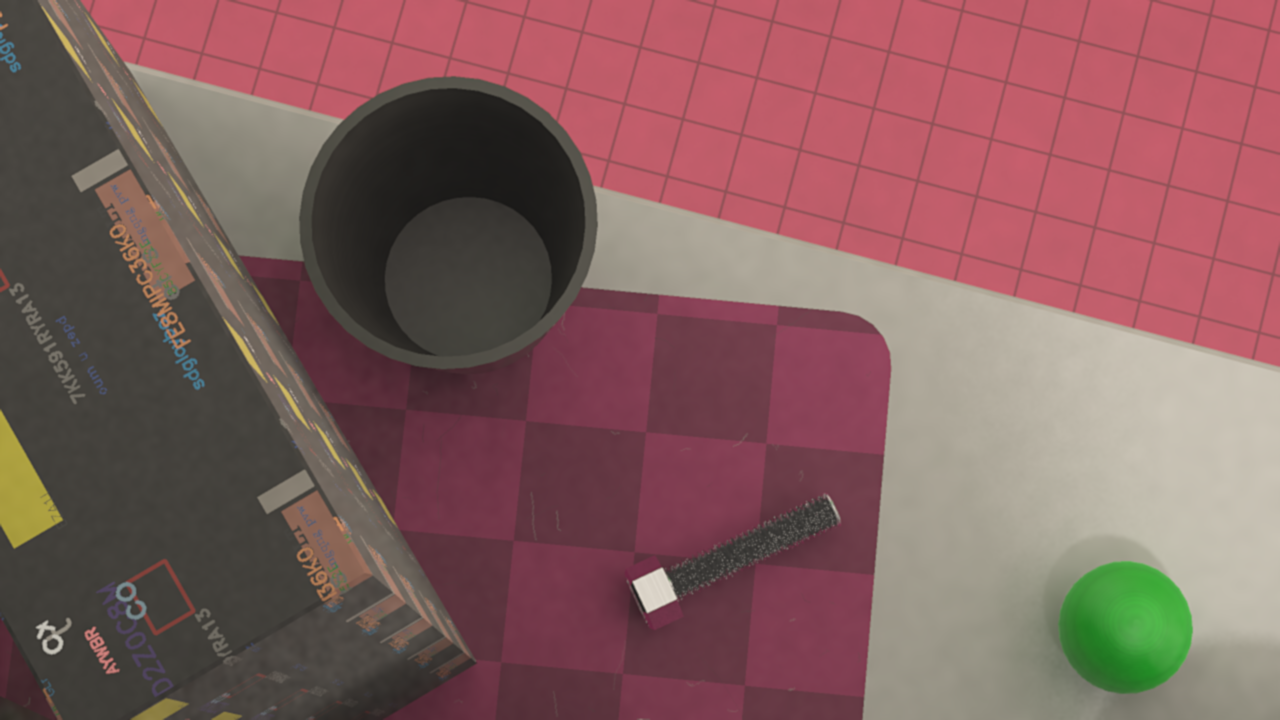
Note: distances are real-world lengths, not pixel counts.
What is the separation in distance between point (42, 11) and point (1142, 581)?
353mm

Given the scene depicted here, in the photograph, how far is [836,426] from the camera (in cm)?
75.5

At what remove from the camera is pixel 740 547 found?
73.9 centimetres

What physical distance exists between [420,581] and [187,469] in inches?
8.51

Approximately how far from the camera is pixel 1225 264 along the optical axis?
1690 mm

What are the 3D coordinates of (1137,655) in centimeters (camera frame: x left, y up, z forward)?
(-12.7, -7.5, 71.2)

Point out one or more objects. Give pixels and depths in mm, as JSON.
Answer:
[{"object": "cup", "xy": [449, 224], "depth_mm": 760}, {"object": "bolt", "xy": [741, 551], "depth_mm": 738}]

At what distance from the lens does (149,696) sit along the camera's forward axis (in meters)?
0.460

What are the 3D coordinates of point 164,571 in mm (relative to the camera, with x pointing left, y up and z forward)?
(79, -35, 463)

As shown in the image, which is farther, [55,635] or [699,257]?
[699,257]

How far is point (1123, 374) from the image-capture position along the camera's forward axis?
0.757 meters

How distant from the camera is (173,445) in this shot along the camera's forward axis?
18.37 inches

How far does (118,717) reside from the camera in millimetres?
459

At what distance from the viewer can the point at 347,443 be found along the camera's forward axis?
74.4cm

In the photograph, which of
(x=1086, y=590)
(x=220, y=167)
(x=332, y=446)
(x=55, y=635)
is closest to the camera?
(x=55, y=635)

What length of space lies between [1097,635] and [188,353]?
32.0 cm

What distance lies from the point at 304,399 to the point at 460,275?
141mm

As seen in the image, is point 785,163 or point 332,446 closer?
point 332,446
